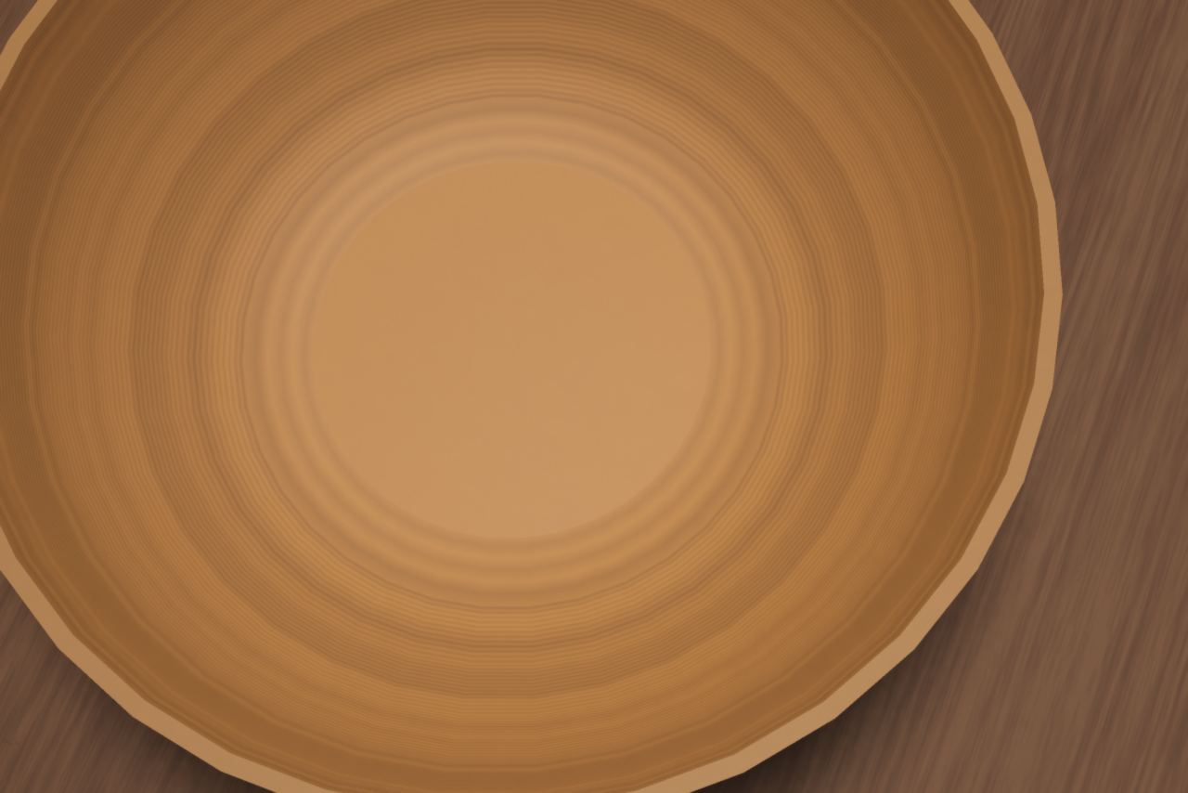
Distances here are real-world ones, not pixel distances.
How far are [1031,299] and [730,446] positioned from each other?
2.61 inches

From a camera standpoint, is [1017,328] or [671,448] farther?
[671,448]

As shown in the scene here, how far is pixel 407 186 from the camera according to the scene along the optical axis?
0.345 meters

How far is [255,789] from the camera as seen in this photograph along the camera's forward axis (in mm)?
315

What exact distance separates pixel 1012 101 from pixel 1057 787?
12.3 cm

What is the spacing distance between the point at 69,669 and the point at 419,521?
71 millimetres

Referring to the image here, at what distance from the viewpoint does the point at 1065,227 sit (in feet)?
1.130

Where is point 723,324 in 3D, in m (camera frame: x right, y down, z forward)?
(0.025, -0.014, 0.335)

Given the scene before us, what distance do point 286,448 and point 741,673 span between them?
0.098 m

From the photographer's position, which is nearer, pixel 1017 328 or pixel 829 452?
pixel 1017 328

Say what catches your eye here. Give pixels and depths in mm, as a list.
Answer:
- bowl (510, 370): 333 mm

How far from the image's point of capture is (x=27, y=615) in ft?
1.067

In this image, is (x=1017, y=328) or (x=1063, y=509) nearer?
(x=1017, y=328)

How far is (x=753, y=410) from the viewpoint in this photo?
0.329 m

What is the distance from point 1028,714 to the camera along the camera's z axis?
316 mm

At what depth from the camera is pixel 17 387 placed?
299mm

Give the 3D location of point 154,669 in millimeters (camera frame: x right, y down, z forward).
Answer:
(-71, 44, 280)

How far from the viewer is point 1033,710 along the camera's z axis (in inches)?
12.46
